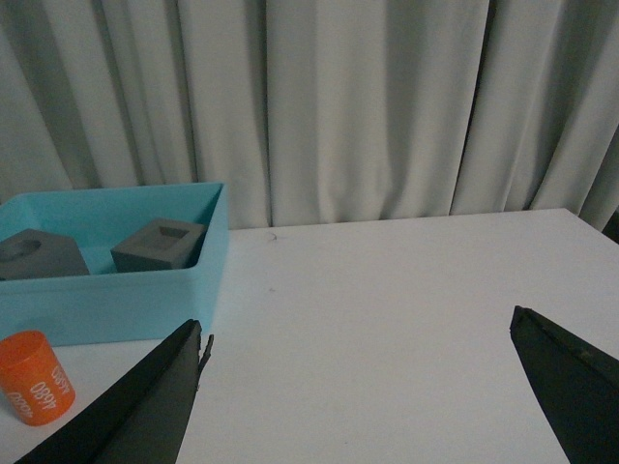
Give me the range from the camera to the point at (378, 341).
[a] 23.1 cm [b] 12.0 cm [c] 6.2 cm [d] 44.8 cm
d
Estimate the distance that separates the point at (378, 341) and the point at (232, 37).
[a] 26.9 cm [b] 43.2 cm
b
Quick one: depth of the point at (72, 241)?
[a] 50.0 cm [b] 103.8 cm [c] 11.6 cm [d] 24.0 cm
a
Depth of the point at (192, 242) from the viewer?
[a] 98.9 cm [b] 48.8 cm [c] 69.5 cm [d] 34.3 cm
b
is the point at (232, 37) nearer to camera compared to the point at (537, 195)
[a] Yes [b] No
a
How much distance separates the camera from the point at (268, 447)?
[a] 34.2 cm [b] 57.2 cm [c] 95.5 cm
a
